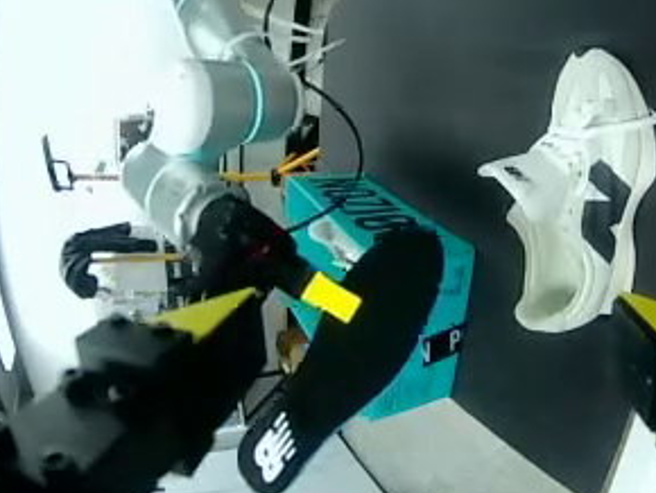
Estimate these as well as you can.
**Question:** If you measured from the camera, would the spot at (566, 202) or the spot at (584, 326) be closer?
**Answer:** The spot at (566, 202)

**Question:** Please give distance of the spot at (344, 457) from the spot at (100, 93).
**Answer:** 3.07m

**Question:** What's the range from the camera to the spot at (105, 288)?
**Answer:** 3.31m

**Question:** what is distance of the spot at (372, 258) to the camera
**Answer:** 0.37m

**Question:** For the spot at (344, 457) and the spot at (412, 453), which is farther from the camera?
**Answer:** The spot at (344, 457)

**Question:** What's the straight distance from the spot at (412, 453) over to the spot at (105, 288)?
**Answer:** 2.38m

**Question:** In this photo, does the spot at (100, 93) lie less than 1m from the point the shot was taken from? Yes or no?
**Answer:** No

